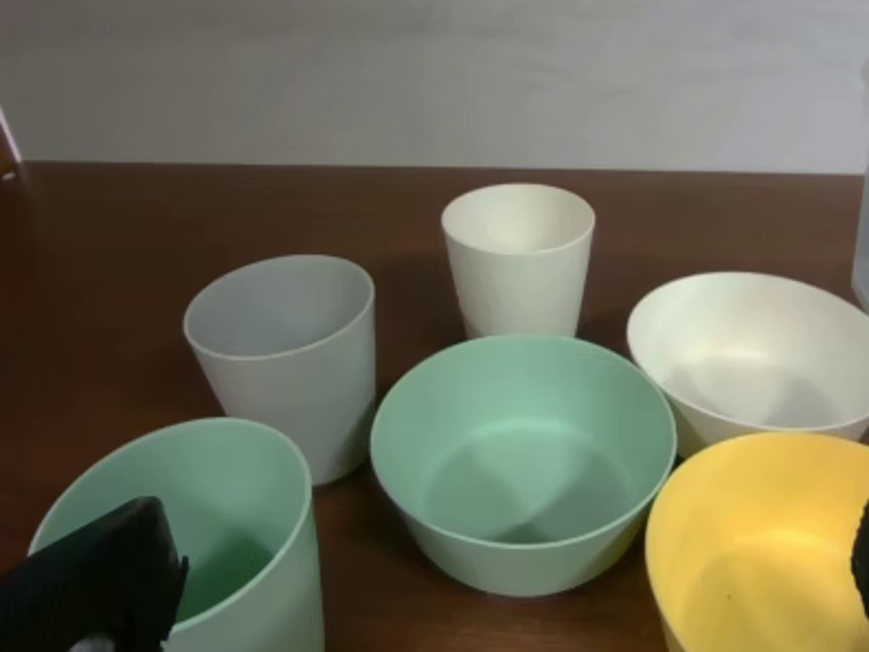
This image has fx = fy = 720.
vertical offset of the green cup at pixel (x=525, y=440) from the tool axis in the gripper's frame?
141 mm down.
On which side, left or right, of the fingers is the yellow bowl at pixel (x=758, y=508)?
right
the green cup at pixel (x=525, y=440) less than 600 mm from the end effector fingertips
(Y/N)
Y.
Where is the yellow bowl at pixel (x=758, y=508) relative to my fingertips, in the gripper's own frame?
92 mm to the right, 130 mm down and 140 mm forward.
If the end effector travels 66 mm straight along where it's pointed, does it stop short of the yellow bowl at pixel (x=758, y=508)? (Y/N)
Y.
